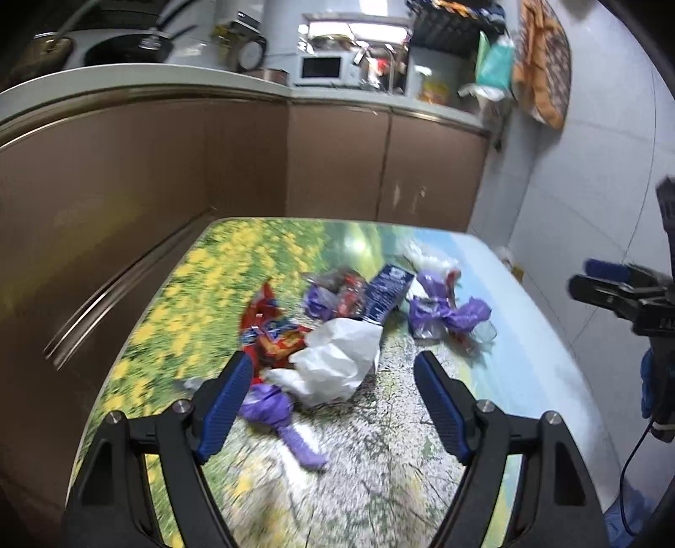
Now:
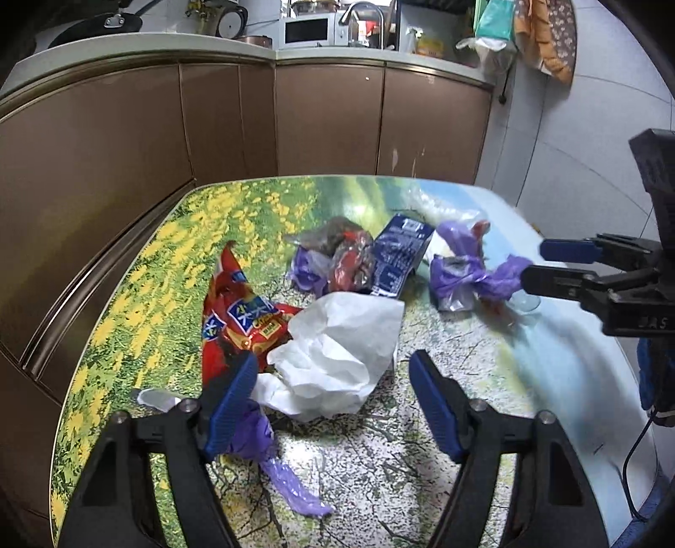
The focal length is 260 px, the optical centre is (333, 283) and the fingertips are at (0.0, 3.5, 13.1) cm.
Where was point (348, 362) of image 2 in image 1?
[344, 361]
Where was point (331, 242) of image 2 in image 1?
[336, 283]
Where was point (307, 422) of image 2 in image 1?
[313, 406]
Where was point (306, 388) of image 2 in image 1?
[318, 376]
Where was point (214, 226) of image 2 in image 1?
[239, 257]
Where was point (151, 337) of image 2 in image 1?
[190, 341]
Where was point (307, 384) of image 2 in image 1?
[319, 373]
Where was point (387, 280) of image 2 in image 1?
[374, 312]
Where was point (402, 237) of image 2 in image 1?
[389, 282]
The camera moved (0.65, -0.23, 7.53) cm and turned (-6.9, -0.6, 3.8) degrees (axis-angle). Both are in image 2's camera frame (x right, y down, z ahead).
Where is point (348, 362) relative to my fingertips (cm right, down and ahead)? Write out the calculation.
In image 1: (344, 361)
Lens distortion: small
With the camera's turn undone = (344, 361) rotated by (6.9, 0.6, -3.8) degrees = (350, 327)
Parallax in y = 327 - 362 = -35 px
Pixels from centre = 327 - 283 = 44 px
Depth = (focal length * move down - pixels from centre * move ahead) / parallax = (260 * (-0.23) - 44 * 7.53) / (-35) = (-59.8 - 331.32) / (-35) = -391.12 / (-35) = 11.2 cm
Right of the camera = (x - centre x) * depth / focal length = (348 - 333) * 11.2 / 260 = 0.6 cm
Down from the camera = (y - centre y) * depth / focal length = (362 - 283) * 11.2 / 260 = 3.4 cm
Offset = (right, down, depth) - fingertips = (0.6, 3.4, 11.2) - (0.0, 3.5, 13.1) = (0.6, -0.1, -1.9) cm
Between the fingers? yes
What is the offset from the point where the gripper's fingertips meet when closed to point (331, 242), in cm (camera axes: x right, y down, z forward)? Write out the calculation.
In image 1: (336, 283)
Lens distortion: small
With the camera's turn undone = (336, 283) rotated by (6.9, 0.6, -3.8) degrees = (338, 251)
Parallax in y = 251 - 242 = 9 px, too small to triangulate
Depth ≈ 18.5 cm
Right of the camera = (x - centre x) * depth / focal length = (331 - 333) * 18.5 / 260 = -0.1 cm
Down from the camera = (y - centre y) * depth / focal length = (242 - 283) * 18.5 / 260 = -2.9 cm
Offset = (right, down, depth) - fingertips = (-0.1, -2.9, 18.5) - (0.0, 3.5, 13.1) = (-0.1, -6.4, 5.4) cm
Between the fingers? no
